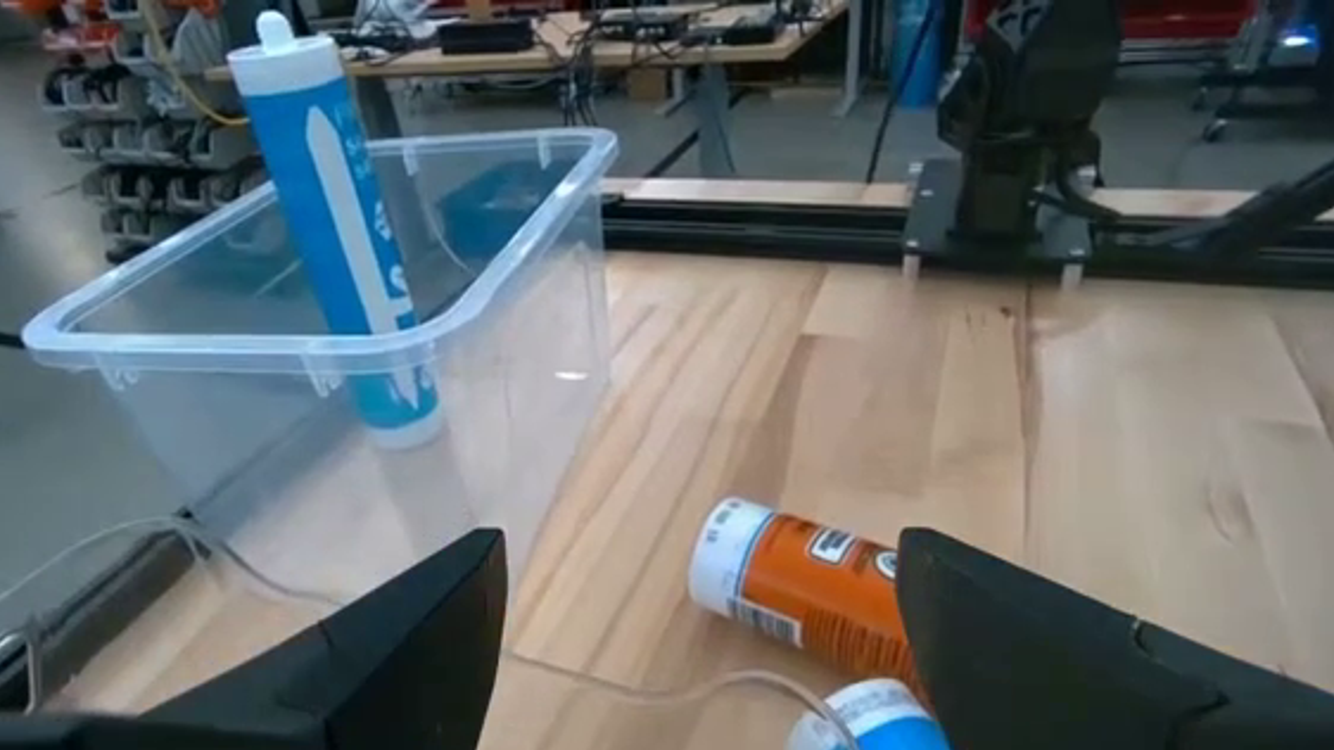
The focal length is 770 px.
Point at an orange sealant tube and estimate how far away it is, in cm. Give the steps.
Pixel: (786, 573)
Opposite edges: (798, 646), (840, 533)
Apparent size = √((840 − 798)² + (646 − 533)²) = 121 px
Actual size ≈ 4.6 cm
Distance = focal length × actual size / apparent size = 770 × 4.6 / 121 = 29.3 cm
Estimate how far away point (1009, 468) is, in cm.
38.9
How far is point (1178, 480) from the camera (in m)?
0.37
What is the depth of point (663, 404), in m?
0.47
